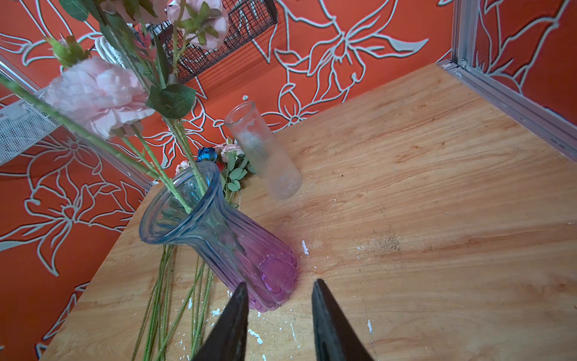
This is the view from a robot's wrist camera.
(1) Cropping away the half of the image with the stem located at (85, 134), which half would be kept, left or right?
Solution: right
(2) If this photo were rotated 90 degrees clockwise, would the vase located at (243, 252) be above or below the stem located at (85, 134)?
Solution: below
